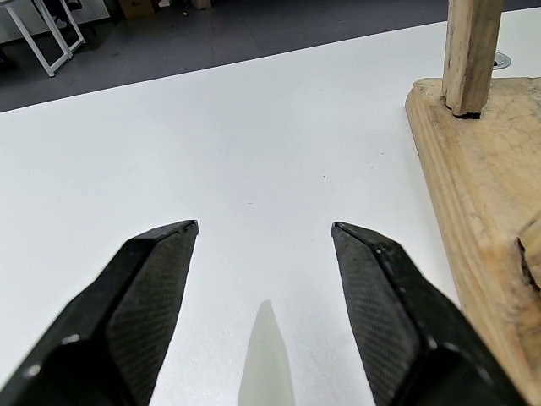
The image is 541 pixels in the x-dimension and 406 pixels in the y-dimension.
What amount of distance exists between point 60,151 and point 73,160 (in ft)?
0.095

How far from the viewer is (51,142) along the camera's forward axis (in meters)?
0.282

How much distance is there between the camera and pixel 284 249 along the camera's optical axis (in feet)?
0.535

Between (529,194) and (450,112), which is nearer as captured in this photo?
(529,194)

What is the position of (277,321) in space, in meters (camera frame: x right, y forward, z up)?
(0.004, 0.136, -0.056)

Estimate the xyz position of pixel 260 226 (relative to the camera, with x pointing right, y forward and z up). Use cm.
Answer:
(-0.7, 17.7, -0.7)

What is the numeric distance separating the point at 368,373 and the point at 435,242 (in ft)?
0.378

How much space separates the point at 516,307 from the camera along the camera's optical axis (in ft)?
0.339

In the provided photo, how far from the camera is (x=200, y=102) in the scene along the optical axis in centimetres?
30.2

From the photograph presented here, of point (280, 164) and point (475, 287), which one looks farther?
point (280, 164)

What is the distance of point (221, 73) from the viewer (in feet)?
1.145

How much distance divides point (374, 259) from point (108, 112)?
35.7cm

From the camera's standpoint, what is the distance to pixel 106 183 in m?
0.227

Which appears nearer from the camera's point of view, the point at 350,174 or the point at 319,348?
the point at 319,348

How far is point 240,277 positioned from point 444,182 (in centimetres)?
14.0

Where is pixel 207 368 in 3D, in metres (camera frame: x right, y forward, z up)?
(-0.031, 0.125, -0.074)

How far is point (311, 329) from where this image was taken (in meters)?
0.132

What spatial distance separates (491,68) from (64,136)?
393 mm

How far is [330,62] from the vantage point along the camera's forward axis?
1.096 feet

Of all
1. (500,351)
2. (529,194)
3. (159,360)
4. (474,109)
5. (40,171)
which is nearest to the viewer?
(159,360)

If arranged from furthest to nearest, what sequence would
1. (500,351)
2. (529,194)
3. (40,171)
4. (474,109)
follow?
(40,171) → (474,109) → (529,194) → (500,351)

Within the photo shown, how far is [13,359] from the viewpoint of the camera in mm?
137
